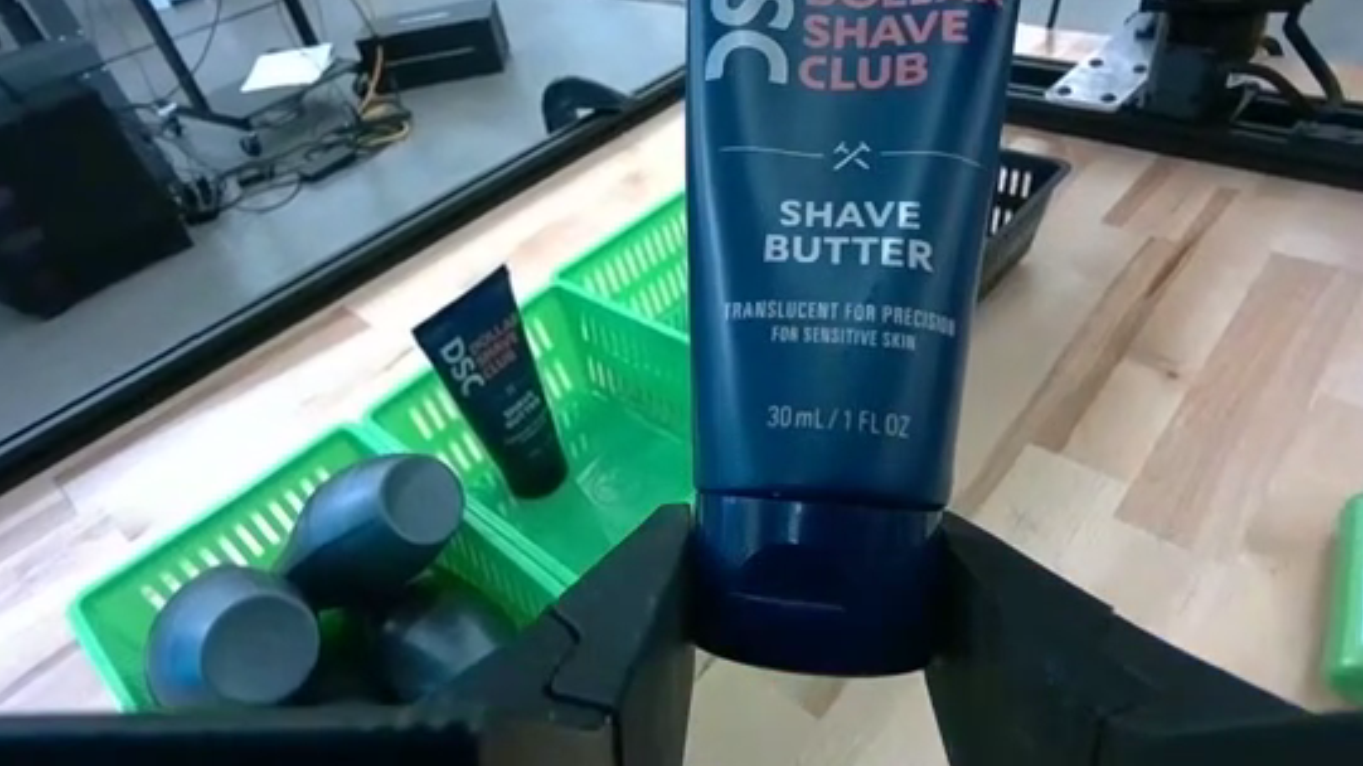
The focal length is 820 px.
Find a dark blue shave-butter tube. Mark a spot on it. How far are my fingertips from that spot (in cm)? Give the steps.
Where the fingertips would meet: at (803, 542), depth ≈ 11.0 cm
Dark blue shave-butter tube: at (847, 192), depth ≈ 8.6 cm
Ahead = object depth − fingertip depth = 8.6 − 11.0 = -2.4 cm
Right of the fingertips ≈ 0.3 cm
Down from the fingertips ≈ -4.1 cm
Total distance = √(ahead² + right² + down²) = √((-2.4)² + 0.3² + (-4.1)²) = 4.8 cm
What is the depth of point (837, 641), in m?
0.09
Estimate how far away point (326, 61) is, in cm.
327.9
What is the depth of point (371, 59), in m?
3.28
